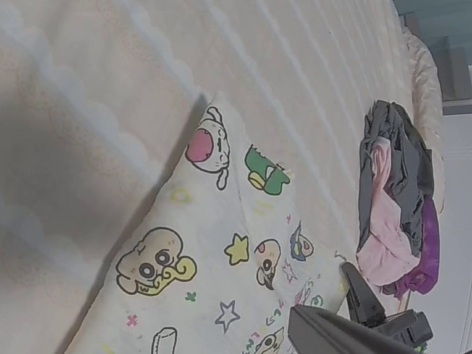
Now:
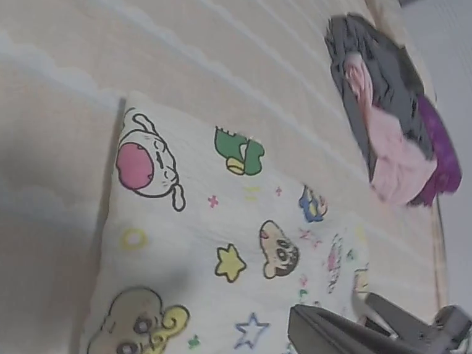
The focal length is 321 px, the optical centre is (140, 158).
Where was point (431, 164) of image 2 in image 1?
[415, 259]
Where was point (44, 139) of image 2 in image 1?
[149, 104]
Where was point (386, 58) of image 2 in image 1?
[411, 154]
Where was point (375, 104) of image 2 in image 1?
[386, 188]
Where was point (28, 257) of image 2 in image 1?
[111, 183]
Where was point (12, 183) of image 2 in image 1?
[119, 126]
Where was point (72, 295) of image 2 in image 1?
[128, 224]
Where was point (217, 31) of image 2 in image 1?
[285, 75]
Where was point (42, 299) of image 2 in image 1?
[108, 218]
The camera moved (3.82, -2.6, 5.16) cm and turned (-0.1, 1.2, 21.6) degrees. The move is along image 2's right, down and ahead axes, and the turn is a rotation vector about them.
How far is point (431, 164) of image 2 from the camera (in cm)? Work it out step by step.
In image 1: (415, 259)
Lens distortion: too large to triangulate
Depth by eye ≈ 46.3 cm
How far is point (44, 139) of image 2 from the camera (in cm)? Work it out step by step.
In image 1: (149, 104)
Lens distortion: small
Corrected for the turn = (149, 104) rotated by (0.1, -1.2, -21.6) degrees = (122, 105)
Disparity in x = 122 - 44 = 78 px
Pixels from centre = 122 - 140 = -18 px
Depth = (focal length · move right - pixels from centre · move ahead) / disparity = (321 · 3.82 - (-18) · 5.16) / 78 = (1226.22 - (-92.88)) / 78 = 1319.1 / 78 = 16.9 cm
